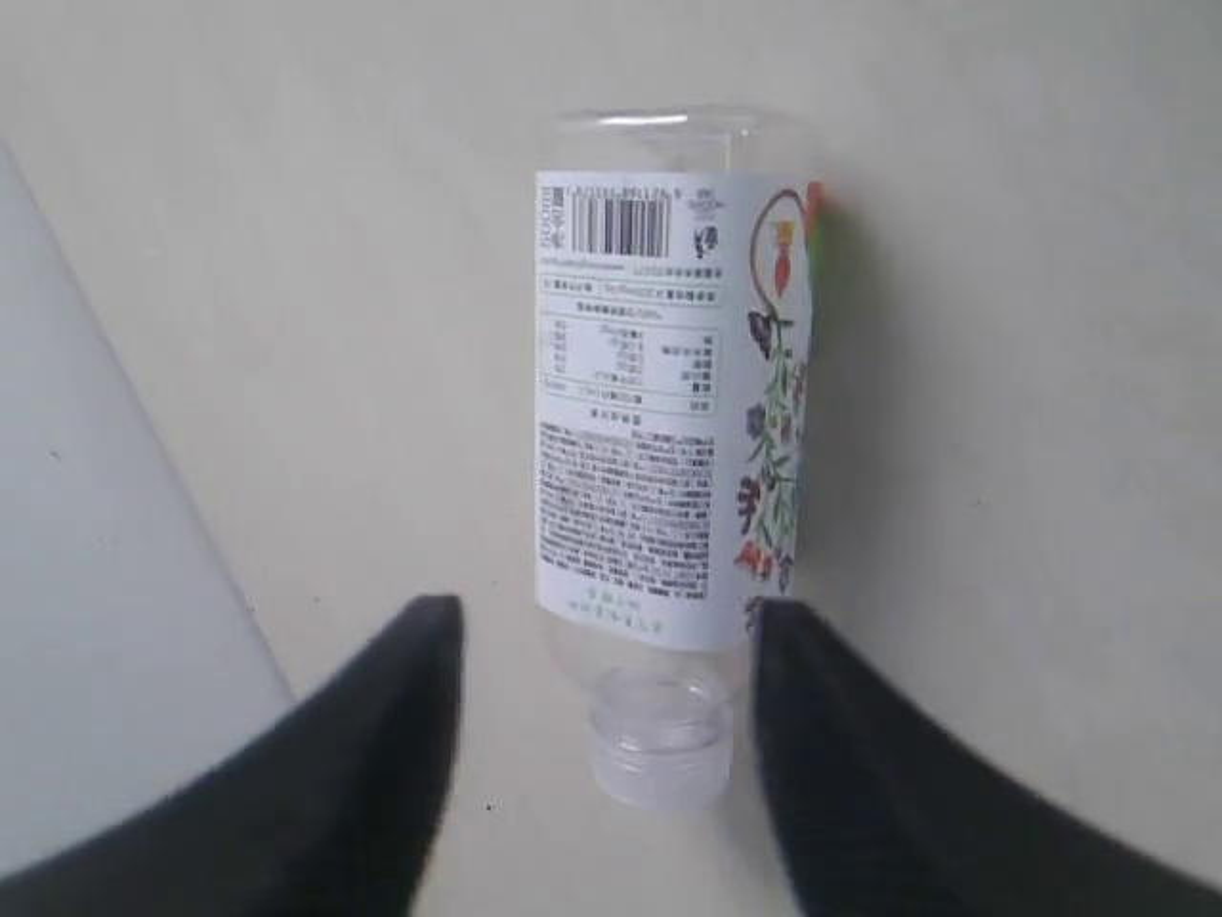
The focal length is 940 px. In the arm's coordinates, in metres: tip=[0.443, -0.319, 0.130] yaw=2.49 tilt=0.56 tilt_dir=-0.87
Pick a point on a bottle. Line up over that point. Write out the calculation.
Bottle: pixel (667, 423)
Going straight down, the gripper lands at: (916, 423)
Error right in the picture: about -0.040 m
Error up in the picture: about 0.007 m
Picture right, in the arm's axes = (cos(yaw), sin(yaw)) = (cos(2.49), sin(2.49)) = (-0.795, 0.606)
Picture up, in the arm's axes = (-sin(yaw), cos(yaw)) = (-0.606, -0.795)
Move = error right * picture right + error up * picture up = -0.040 * (-0.795, 0.606) + 0.007 * (-0.606, -0.795) = (0.028, -0.030) m
Goal = tip + move = (0.443, -0.319) + (0.028, -0.030) = (0.471, -0.349) m
Length of the move = sqrt(0.028^2 + (-0.030)^2) = 0.041 m
Lined up to begin with (within 0.02 m)? 0.041 >= 0.02, so no
